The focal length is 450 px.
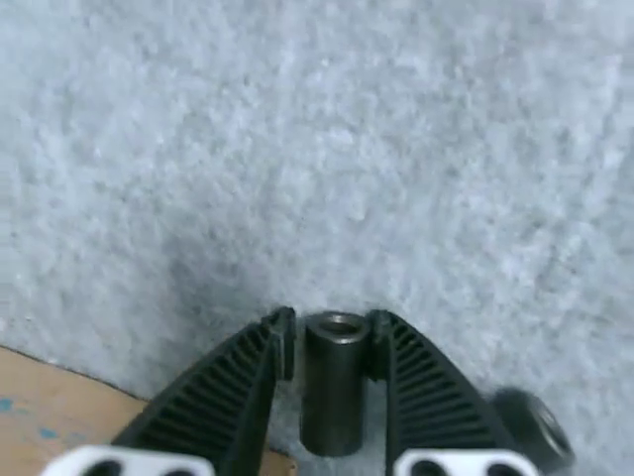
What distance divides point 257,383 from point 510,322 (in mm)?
65

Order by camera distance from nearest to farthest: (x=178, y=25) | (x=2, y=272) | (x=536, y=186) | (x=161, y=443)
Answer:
(x=161, y=443) < (x=536, y=186) < (x=178, y=25) < (x=2, y=272)

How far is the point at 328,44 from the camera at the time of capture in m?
0.117

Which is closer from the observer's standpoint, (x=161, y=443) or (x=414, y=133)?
(x=161, y=443)

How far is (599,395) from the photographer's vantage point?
109mm

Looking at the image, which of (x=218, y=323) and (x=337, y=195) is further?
(x=218, y=323)

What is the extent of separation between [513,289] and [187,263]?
0.101m

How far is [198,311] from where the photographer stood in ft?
0.497

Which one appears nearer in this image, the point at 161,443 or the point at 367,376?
the point at 161,443

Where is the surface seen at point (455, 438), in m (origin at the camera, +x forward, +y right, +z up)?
(0.081, 0.023, -0.036)

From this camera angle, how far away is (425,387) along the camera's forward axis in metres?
0.094

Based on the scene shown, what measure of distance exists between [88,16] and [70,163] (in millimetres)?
49

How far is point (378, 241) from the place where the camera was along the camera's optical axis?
12.3 centimetres

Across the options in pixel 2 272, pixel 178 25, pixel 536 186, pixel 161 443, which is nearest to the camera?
pixel 161 443

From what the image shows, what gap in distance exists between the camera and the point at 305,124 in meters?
0.124

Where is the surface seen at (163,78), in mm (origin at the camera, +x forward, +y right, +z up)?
(138, -51, 49)

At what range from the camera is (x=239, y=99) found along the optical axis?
0.130 meters

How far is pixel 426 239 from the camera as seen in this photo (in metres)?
0.118

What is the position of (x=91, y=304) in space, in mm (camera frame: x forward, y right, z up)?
(171, -90, -25)

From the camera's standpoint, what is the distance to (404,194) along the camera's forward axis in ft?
0.386

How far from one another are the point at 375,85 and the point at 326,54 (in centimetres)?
1.6

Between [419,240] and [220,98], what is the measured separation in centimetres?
7.1
